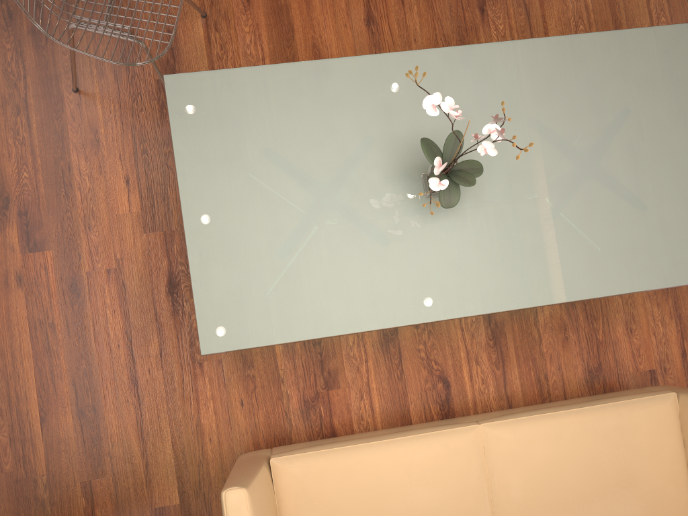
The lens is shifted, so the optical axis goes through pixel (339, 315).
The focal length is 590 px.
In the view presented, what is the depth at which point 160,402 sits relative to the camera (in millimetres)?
2429

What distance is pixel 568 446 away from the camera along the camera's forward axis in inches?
83.9

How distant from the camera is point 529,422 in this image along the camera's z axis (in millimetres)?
2138

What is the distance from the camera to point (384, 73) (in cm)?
202

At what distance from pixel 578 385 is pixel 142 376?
6.10 feet

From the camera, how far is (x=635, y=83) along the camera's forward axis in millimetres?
2101

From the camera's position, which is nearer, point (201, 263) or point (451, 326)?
point (201, 263)

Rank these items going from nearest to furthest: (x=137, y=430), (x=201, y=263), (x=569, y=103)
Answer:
(x=201, y=263) < (x=569, y=103) < (x=137, y=430)

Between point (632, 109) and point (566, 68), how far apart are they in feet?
0.90

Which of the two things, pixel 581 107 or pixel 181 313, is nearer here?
pixel 581 107

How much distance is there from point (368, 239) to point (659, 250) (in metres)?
1.02

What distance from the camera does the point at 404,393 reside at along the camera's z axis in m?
2.52

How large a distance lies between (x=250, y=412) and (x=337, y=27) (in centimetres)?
171

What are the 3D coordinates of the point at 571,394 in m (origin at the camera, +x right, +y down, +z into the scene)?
(1.01, 0.35, 2.59)

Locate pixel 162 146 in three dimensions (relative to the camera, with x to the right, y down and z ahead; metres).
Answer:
(-0.75, -0.71, 2.50)

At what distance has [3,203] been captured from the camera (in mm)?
2427

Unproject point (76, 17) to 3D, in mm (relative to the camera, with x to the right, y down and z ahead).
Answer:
(-923, -1044, 2078)

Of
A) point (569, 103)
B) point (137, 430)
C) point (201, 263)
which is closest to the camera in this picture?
point (201, 263)

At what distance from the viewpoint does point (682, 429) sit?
2.20 metres

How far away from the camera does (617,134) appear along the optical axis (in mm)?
2084

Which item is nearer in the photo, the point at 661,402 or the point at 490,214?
the point at 490,214

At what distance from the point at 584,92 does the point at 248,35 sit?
1410 millimetres

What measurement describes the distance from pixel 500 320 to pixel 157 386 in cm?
148
